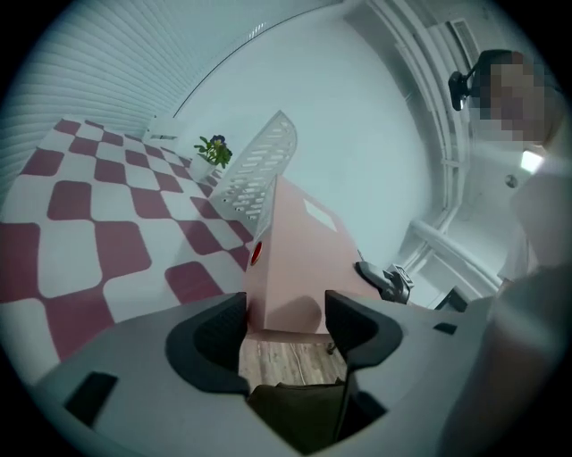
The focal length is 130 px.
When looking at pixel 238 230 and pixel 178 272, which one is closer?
pixel 178 272

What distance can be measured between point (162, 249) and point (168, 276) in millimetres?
44

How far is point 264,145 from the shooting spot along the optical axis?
1.046 feet

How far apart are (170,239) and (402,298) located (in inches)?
16.73

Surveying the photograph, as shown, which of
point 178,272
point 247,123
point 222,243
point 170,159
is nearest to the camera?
point 178,272

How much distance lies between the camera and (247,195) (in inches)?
15.00

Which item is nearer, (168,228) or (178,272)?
(178,272)

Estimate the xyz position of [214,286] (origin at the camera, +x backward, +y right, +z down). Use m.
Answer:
(-0.179, -0.107, 0.089)

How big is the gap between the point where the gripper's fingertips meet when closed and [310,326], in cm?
3.3

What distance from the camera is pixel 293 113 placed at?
821 millimetres

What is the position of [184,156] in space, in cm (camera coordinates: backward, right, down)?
(-43.9, -41.7, -29.2)

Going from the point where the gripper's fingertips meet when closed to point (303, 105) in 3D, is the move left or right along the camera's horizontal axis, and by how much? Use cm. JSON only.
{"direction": "right", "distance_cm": 12.0}

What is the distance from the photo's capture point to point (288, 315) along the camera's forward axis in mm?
81

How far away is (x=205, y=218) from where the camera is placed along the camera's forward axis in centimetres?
28.4

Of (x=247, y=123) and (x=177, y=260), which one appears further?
(x=247, y=123)

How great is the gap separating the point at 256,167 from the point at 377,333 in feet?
1.270

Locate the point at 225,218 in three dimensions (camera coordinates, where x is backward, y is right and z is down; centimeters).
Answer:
(-35.0, -16.6, -2.6)

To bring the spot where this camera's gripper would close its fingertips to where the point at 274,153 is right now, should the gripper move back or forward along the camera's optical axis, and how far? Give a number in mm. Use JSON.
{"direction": "forward", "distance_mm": 228}

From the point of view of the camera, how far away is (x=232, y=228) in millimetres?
339

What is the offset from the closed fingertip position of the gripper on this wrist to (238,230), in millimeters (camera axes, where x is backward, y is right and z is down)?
(-242, -138, -45)

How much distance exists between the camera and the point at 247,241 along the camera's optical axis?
0.346 m

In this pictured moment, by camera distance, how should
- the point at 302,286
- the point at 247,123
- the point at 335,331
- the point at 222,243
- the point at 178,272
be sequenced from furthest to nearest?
the point at 247,123, the point at 222,243, the point at 178,272, the point at 302,286, the point at 335,331

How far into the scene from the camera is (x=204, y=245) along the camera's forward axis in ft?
0.734

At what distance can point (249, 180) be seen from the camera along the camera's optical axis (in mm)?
360

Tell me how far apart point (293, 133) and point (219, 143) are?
0.770 feet

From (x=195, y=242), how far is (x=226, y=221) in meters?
0.134

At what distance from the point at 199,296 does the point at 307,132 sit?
3.769 ft
